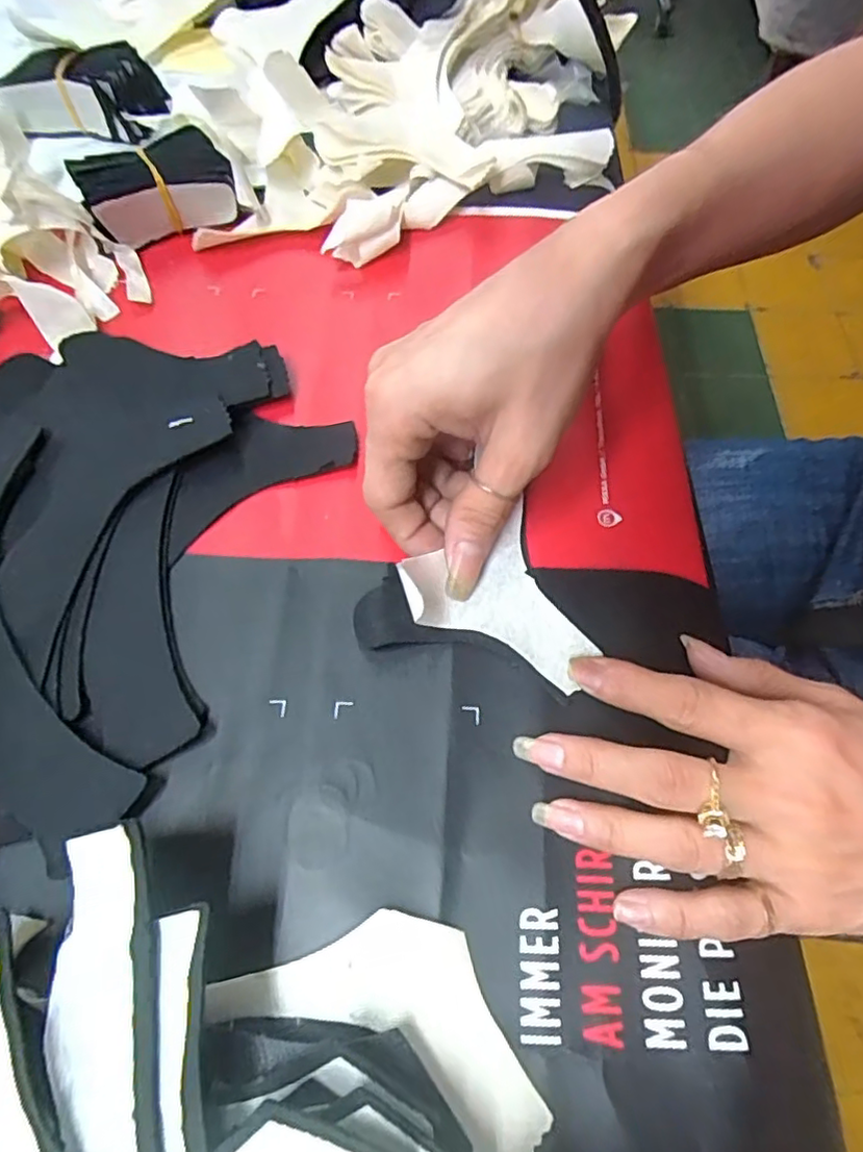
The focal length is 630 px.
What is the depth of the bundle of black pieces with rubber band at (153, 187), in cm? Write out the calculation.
Opposite edges: (85, 206), (230, 161)
True size ≈ 8.3 cm
Apparent size = √((230 - 85)² + (206 - 161)²) = 152 px
Distance from the camera = focal length × true size / apparent size = 630 × 8.3 / 152 = 34.4 cm
